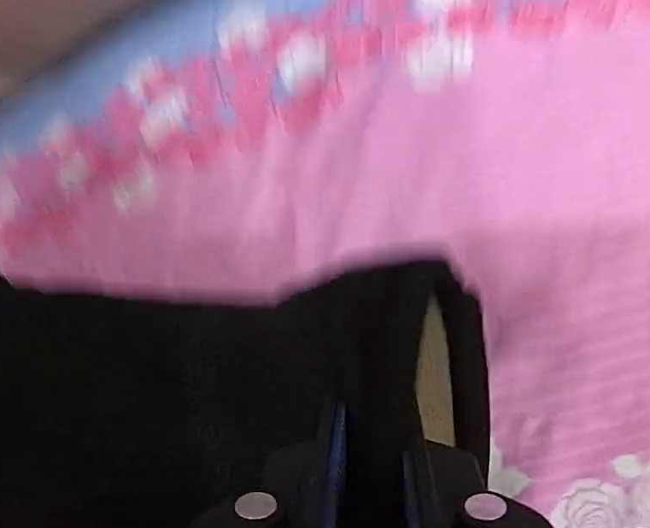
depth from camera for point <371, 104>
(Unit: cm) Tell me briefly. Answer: Relative to the camera, point <371, 104> sits at a depth of 25.5 cm.
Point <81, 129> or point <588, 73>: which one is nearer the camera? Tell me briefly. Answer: Between point <81, 129> and point <588, 73>, the one that comes first in depth is point <588, 73>.
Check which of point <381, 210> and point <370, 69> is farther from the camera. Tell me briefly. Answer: Between point <381, 210> and point <370, 69>, the object deeper in the scene is point <370, 69>.
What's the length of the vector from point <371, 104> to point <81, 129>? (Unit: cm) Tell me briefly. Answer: The 3D distance between point <371, 104> and point <81, 129> comes to 25.7 cm.
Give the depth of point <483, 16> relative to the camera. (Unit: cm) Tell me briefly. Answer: The depth of point <483, 16> is 24.9 cm.
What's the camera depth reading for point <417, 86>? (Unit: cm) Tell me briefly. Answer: In this image, the depth of point <417, 86> is roughly 24.8 cm.
